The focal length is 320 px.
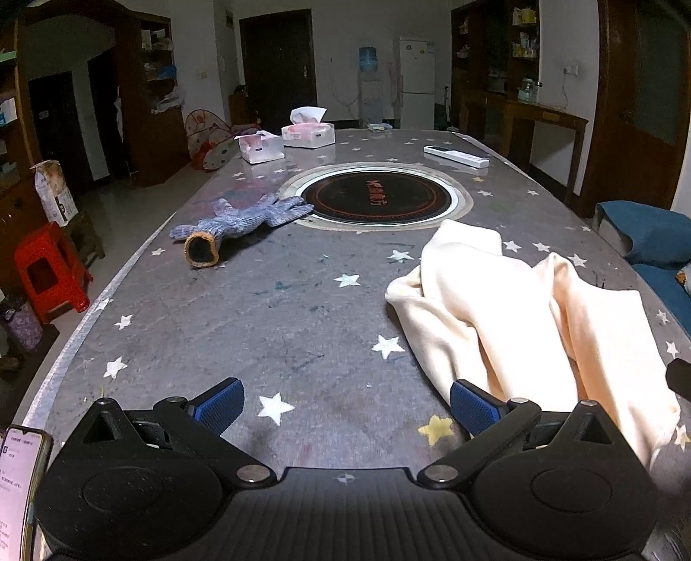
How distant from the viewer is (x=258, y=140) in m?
0.638

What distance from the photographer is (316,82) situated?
3.823 m

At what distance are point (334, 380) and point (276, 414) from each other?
1.82 inches

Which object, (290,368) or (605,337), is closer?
(605,337)

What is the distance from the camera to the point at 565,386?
13.6 cm

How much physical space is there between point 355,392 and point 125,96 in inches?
157.38

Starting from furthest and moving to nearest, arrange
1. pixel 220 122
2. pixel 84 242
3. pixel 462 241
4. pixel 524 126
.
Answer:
pixel 220 122 → pixel 524 126 → pixel 84 242 → pixel 462 241

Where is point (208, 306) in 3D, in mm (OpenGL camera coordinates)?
(-130, -3, -281)

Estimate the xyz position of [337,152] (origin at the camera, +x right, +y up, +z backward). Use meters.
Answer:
(-0.024, 0.350, -0.687)

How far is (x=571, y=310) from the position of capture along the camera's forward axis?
0.613ft

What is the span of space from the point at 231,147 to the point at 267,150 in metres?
2.769

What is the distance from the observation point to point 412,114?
3.801m

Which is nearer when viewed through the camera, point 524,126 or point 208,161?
point 524,126

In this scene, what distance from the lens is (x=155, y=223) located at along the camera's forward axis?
209.3 centimetres

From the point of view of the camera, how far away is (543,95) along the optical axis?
1.965m

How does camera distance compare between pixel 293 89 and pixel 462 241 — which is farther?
pixel 293 89

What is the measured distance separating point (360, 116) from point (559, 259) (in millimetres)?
4762

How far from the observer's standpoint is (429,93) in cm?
361.5

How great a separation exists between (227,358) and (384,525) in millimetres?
210

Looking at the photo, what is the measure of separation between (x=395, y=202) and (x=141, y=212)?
2768 mm

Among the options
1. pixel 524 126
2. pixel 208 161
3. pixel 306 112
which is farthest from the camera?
pixel 208 161

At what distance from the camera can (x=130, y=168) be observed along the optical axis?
9.871 ft

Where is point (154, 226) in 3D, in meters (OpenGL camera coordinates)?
(-1.455, 0.580, -2.063)
